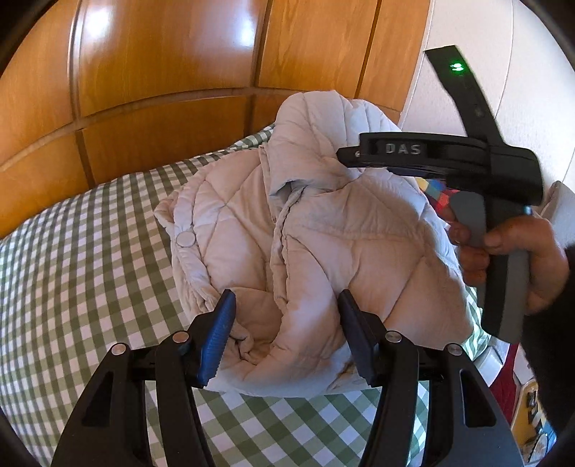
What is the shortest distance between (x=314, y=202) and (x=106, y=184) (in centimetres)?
37.4

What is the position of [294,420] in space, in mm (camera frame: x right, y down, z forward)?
(6, 131, 121)

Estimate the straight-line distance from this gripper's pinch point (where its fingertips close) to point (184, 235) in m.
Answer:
0.079

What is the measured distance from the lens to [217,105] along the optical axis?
36.0cm

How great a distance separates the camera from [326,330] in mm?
104

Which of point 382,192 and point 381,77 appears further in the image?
point 381,77

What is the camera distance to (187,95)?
0.310 meters

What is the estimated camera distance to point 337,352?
0.341 feet

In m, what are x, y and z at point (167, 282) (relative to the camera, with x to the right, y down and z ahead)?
(-0.114, 0.042, 0.190)

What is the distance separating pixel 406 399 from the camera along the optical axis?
1.74 inches

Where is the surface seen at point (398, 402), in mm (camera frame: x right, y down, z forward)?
(32, 46, 44)

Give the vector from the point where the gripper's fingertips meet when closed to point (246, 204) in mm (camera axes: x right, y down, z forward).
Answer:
(-27, -58, 18)

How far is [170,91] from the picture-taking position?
0.938 feet

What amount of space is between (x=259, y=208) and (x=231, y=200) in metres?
0.022

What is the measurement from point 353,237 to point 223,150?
39.6 centimetres

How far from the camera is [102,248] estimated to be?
0.199 meters

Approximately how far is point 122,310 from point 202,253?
0.371 feet

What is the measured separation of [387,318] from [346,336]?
31mm

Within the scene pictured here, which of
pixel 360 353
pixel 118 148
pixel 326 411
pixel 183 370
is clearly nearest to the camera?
pixel 183 370

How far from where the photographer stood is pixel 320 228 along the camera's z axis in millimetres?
126

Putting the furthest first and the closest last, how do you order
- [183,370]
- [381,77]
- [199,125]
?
1. [381,77]
2. [199,125]
3. [183,370]

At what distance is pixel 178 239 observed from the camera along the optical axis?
13.8cm

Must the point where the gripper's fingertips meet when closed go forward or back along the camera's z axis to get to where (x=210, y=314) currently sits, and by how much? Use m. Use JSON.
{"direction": "back", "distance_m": 0.038}

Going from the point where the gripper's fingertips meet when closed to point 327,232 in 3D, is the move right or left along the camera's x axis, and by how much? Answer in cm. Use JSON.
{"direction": "right", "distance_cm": 2.4}

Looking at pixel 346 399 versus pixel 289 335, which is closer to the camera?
pixel 289 335

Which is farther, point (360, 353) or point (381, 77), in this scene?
point (381, 77)

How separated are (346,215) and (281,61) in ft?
1.420
